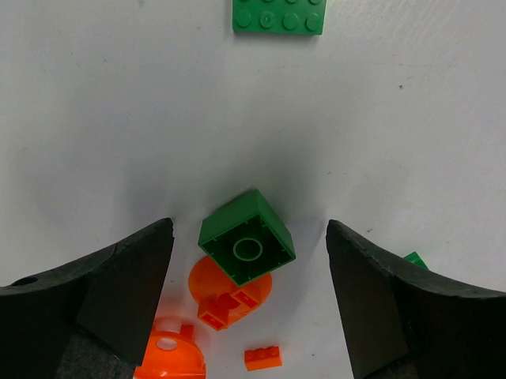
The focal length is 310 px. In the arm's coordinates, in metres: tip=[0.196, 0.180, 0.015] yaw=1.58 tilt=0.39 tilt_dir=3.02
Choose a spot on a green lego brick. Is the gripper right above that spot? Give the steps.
Green lego brick: pixel (247, 238)
Where the gripper would land: (248, 226)
Error right in the image ≈ -0.001 m
Error up in the image ≈ 0.004 m
Image right, in the arm's axes = (cos(yaw), sin(yaw)) = (cos(1.58), sin(1.58)) = (-0.009, 1.000)
Image up, in the arm's axes = (-sin(yaw), cos(yaw)) = (-1.000, -0.009)
Move = error right × image right + error up × image up = -0.001 × (-0.009, 1.000) + 0.004 × (-1.000, -0.009) = (-0.004, -0.001) m
Goal = tip + move = (0.196, 0.180) + (-0.004, -0.001) = (0.192, 0.179) m
Distance to move = √((-0.004)² + (-0.001)²) = 0.004 m
Lined up (within 0.02 m)? 0.004 < 0.02, so yes
